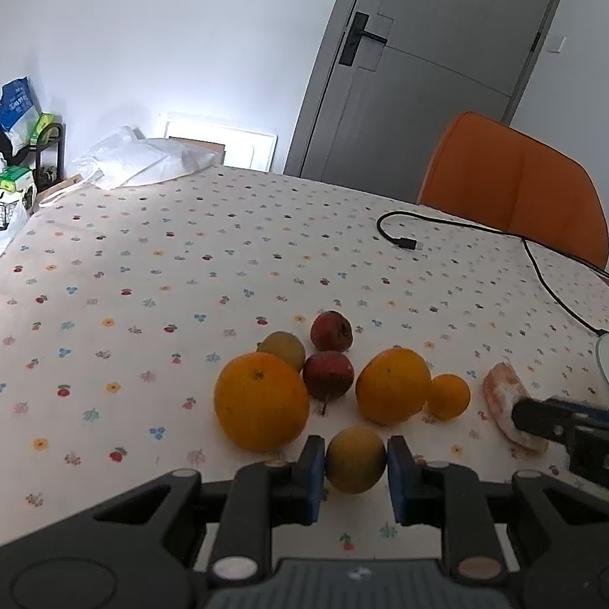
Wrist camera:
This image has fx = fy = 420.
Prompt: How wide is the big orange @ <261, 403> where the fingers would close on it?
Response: Best guess: 3.9 centimetres.

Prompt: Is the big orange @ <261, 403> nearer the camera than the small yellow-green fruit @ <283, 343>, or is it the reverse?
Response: Going with the big orange.

